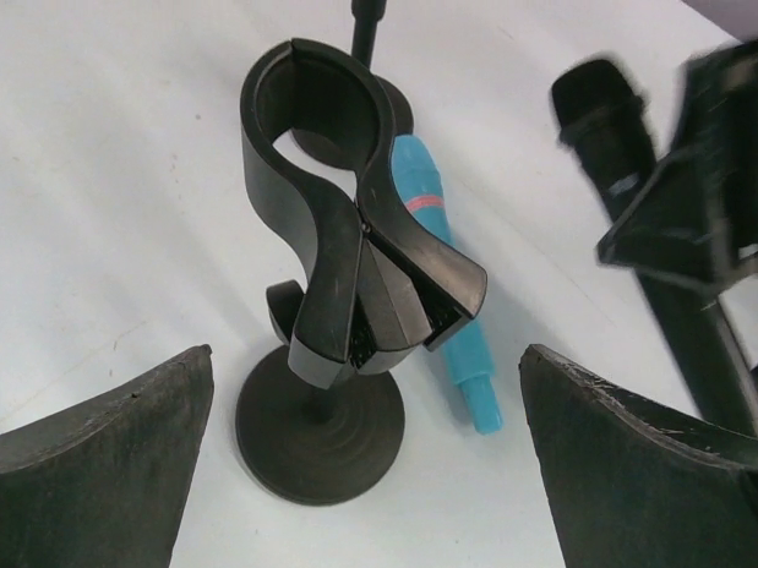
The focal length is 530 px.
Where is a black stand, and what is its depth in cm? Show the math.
Position in the image: (318, 435)
Opposite edges: (237, 410), (396, 453)
Apparent size = √((396 − 237)² + (453 − 410)²) = 165 px
Physical size ≈ 10.5 cm
Distance from the camera = focal length × physical size / apparent size = 530 × 10.5 / 165 = 33.7 cm
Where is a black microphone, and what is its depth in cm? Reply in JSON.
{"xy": [595, 103], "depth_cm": 26.4}
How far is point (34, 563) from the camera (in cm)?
7.1
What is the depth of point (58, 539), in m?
0.075
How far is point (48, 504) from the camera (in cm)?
7.3
